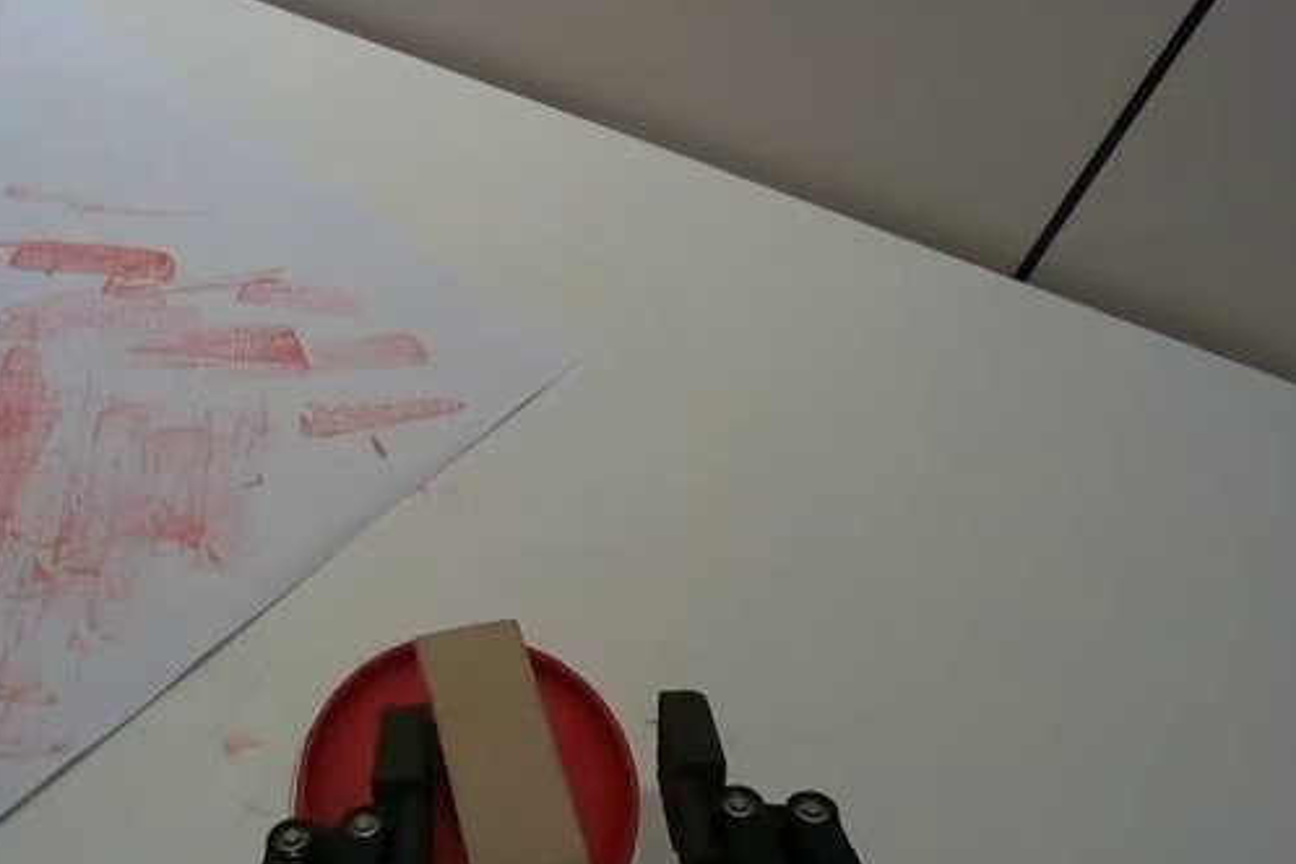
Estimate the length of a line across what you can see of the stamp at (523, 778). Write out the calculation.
Physical span ≈ 1.8 cm
Edge pixels: (452, 793), (562, 770)
Span in the image = √((562 - 452)² + (793 - 770)²) = 112 px
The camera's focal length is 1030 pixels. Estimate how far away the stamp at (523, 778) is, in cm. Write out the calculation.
Depth = focal length · physical span / span in the image = 1030 · 1.8 / 112 = 16.6 cm
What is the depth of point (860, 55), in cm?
33.1
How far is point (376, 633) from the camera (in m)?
0.228
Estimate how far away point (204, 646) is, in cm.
21.7
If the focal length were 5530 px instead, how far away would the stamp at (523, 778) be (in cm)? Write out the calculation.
Depth = focal length · physical span / span in the image = 5530 · 1.8 / 112 = 88.9 cm
